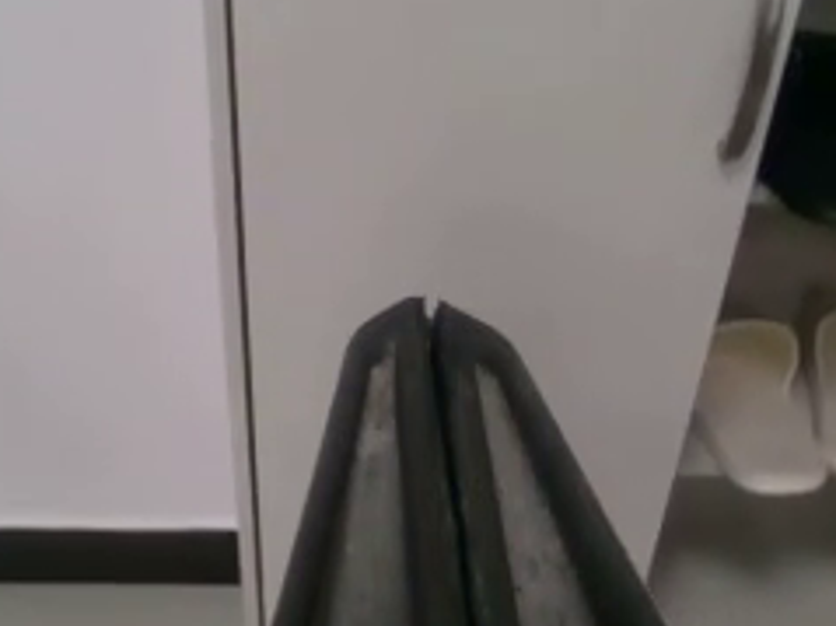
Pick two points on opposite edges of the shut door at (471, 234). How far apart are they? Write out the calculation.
Actual size ~ 26.0 cm
Endpoints: (232, 234), (739, 234)
Size in pixels = 739 - 232 = 507 px
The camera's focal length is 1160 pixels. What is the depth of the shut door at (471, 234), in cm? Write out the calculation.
Distance = focal length * actual size / size in pixels = 1160 * 26.0 / 507 = 59.5 cm
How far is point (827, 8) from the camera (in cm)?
82.7
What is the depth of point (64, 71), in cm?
84.2
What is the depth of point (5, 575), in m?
1.160
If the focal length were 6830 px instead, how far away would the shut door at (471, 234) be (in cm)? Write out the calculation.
Distance = focal length * actual size / size in pixels = 6830 * 26.0 / 507 = 350.3 cm
